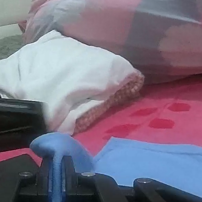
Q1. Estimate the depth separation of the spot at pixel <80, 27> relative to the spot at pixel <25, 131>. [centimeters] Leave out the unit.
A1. 42.0

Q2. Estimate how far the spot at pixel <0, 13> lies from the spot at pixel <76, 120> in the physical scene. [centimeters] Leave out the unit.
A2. 103.9

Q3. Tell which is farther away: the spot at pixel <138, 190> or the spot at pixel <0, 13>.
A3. spot at pixel <0, 13>

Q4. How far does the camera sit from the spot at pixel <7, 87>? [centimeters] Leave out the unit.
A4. 50.7

